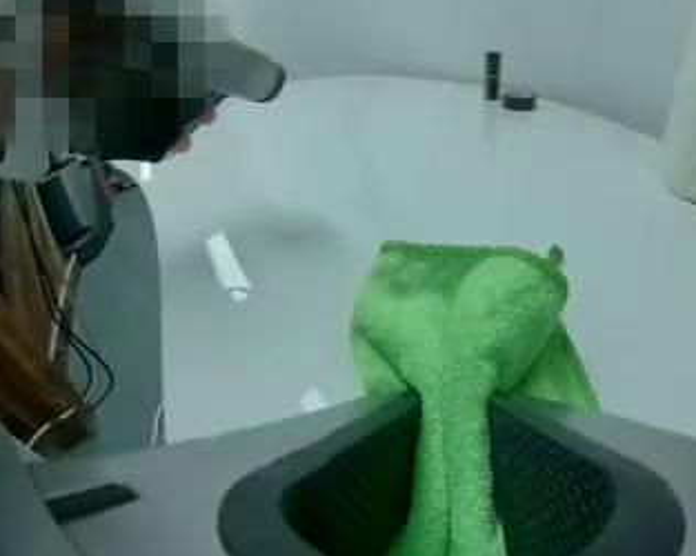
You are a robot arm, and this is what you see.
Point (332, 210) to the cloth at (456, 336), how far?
19.2 cm
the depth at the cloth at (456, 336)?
10.7 cm
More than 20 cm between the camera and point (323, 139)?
Yes
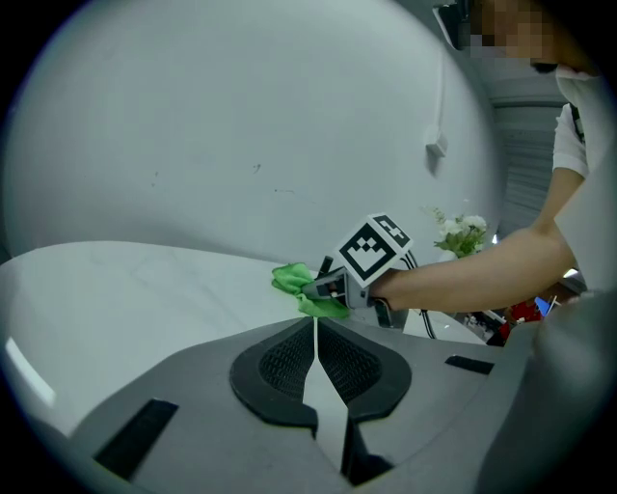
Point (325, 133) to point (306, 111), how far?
7.0 cm
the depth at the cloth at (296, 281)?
27.7 cm
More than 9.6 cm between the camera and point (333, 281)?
Yes
